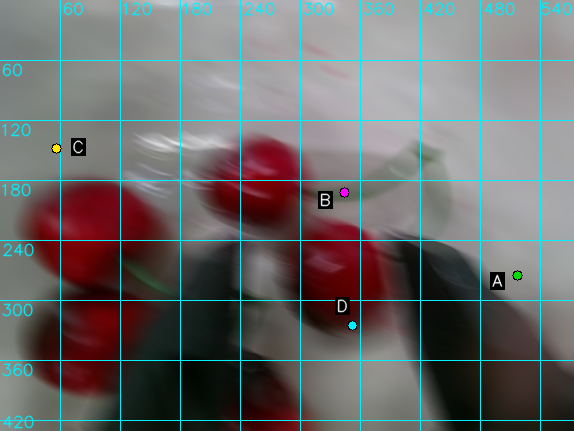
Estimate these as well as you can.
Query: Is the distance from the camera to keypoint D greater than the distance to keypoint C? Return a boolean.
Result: False
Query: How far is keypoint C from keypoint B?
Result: 10.0 centimetres.
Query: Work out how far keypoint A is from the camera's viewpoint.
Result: 11.1 centimetres.
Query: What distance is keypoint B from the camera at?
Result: 11.8 centimetres.
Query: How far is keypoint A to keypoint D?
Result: 6.0 centimetres.
